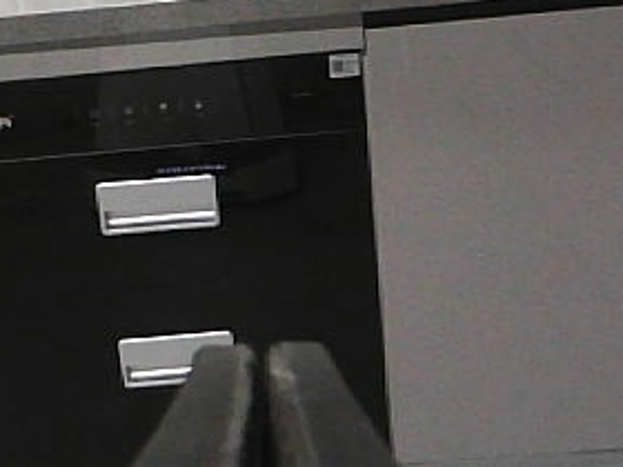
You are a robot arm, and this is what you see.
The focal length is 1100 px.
**distance point (x=366, y=305) and point (x=381, y=274)
a: 5 centimeters b: 2 centimeters**
a

**I need the actual distance from point (x=34, y=341) to point (x=301, y=76), not the on-screen one.
a: 93 centimeters b: 55 centimeters c: 270 centimeters d: 159 centimeters**
b

**Compute the depth of point (x=136, y=370) in camera coordinates.
a: 328 centimeters b: 229 centimeters c: 160 centimeters**
c

**Give me the depth of point (x=544, y=94).
a: 285 centimeters b: 103 centimeters c: 203 centimeters d: 145 centimeters**
d

